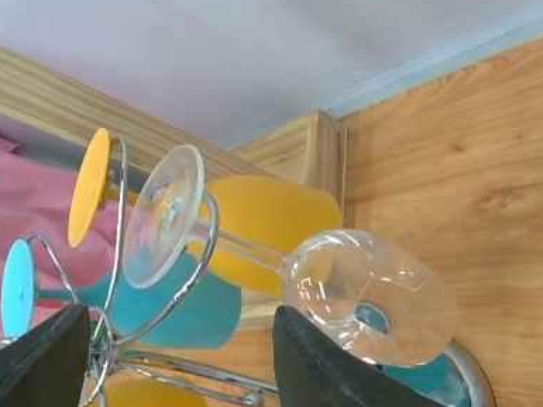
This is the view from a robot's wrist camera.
> Say the depth of the surface at [58, 338].
The depth at the surface at [58, 338] is 0.112 meters.
> 0.4 meters — is the surface at [7, 158] closer than that to the camera? Write 1 for yes and 0 for no.
0
> Length of the straight line joining the surface at [428, 228] and the surface at [7, 158]?
Taking depth into account, the surface at [428, 228] and the surface at [7, 158] are 0.649 meters apart.
> So how far away from us is the surface at [96, 21] in this picture?
The surface at [96, 21] lies at roughly 0.611 meters from the camera.
> distance camera the surface at [428, 228]
The surface at [428, 228] has a depth from the camera of 0.549 meters.
> how far away is the surface at [411, 226] from the camera in this shot
The distance between the camera and the surface at [411, 226] comes out to 0.565 meters.
> Distance of the surface at [399, 213] from camera < 0.3 meters? Write 1 for yes and 0 for no.
0
> How much distance separates the camera from the surface at [404, 216]?
Relative to the camera, the surface at [404, 216] sits at a depth of 0.574 meters.
